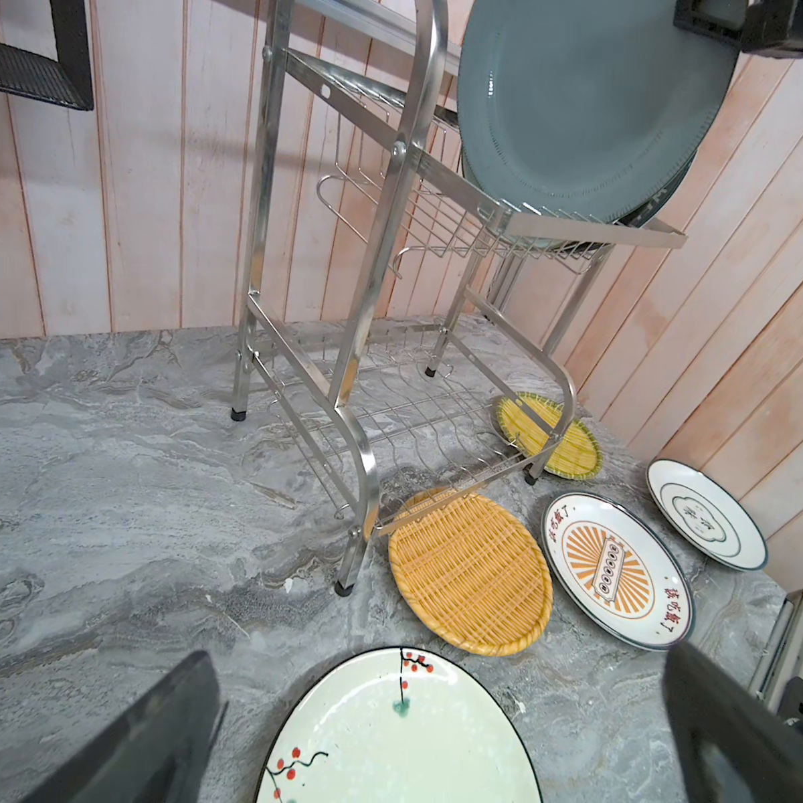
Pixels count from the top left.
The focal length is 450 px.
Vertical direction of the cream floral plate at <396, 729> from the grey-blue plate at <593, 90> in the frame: down
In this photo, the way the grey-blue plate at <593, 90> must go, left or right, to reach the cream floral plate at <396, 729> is left.
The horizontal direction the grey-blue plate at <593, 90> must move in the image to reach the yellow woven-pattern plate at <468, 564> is left.
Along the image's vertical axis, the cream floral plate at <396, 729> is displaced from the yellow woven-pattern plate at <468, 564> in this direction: down.
